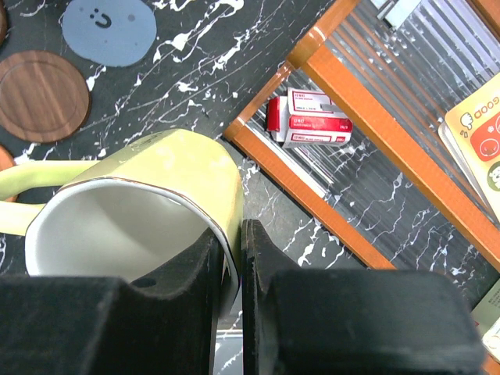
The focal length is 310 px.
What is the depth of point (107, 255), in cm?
15.2
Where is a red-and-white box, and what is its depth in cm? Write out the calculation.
Pixel: (302, 117)
Edges: (310, 91), (310, 143)
Apparent size = 143 - 91 = 52 px
Physical size ≈ 5.7 cm
Distance = focal length · physical size / apparent size = 310 · 5.7 / 52 = 34.0 cm
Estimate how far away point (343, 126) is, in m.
0.320
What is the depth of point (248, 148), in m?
0.319
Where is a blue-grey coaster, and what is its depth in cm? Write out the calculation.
Pixel: (112, 33)
Edges: (62, 33), (155, 33)
Apparent size = 155 - 62 = 93 px
Physical size ≈ 8.9 cm
Distance = focal length · physical size / apparent size = 310 · 8.9 / 93 = 29.7 cm
